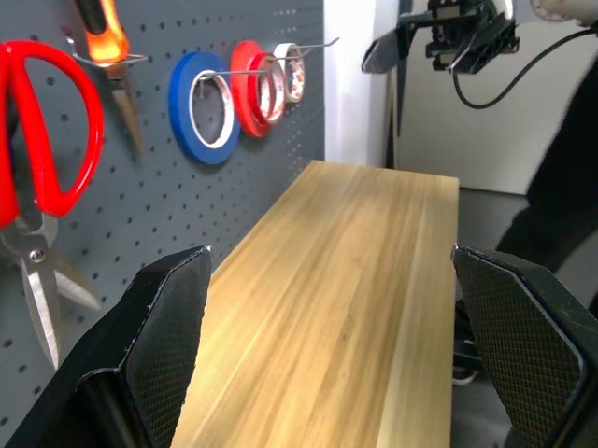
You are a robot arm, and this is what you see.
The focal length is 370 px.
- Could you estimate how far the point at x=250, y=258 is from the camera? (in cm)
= 47
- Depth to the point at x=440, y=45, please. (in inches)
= 14
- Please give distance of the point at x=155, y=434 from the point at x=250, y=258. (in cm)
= 41
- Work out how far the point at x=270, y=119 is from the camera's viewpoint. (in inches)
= 19
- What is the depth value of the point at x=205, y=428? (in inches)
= 12
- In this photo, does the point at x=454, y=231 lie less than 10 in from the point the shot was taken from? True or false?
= false
